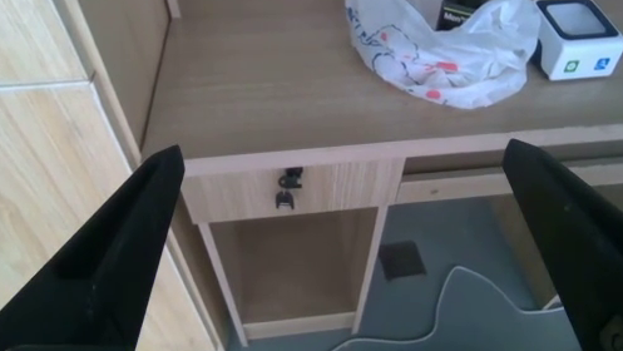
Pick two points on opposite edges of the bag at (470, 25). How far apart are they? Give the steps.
Real span: about 23.8 cm
Edges: (350, 25), (539, 25)
Span in the image = 539 - 350 = 189 px
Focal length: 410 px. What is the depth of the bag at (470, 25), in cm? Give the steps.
Distance = focal length * real span / span in the image = 410 * 23.8 / 189 = 51.6 cm
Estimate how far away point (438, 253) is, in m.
1.182
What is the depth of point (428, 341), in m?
1.036
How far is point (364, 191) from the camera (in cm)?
57.3
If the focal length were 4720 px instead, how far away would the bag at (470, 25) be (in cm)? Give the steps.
Distance = focal length * real span / span in the image = 4720 * 23.8 / 189 = 594.4 cm
